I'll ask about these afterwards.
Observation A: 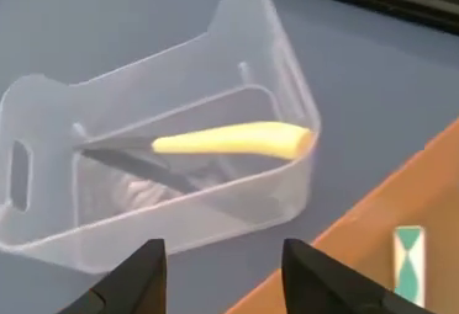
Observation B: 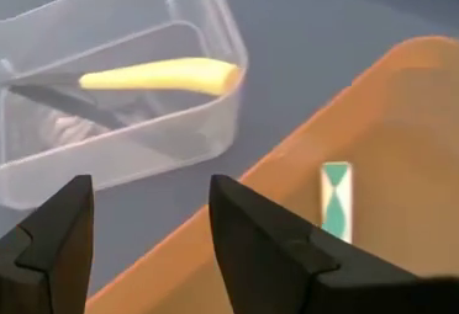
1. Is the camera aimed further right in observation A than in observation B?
no
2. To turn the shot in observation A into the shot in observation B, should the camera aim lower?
yes
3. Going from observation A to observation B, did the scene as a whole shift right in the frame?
no
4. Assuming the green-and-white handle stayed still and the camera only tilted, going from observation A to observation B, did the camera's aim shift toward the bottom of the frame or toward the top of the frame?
toward the bottom of the frame
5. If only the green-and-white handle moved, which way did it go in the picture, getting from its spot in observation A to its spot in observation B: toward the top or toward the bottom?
toward the top
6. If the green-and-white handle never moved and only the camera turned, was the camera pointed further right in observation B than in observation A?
yes
